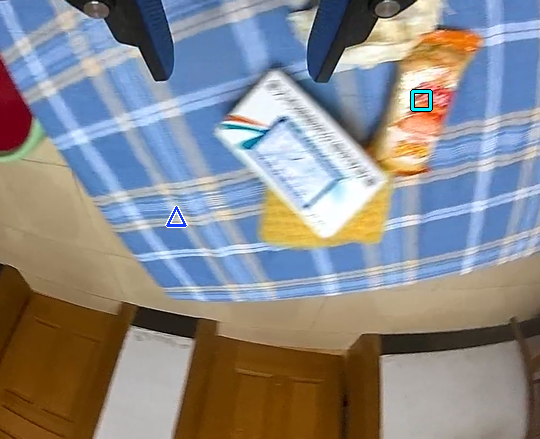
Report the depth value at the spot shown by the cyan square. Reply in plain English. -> The distance from the camera to the spot shown by the cyan square is 17.3 cm.
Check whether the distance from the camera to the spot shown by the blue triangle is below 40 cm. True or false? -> true
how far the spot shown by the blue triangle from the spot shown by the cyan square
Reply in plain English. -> The straight-line distance between the spot shown by the blue triangle and the spot shown by the cyan square is 21.6 cm.
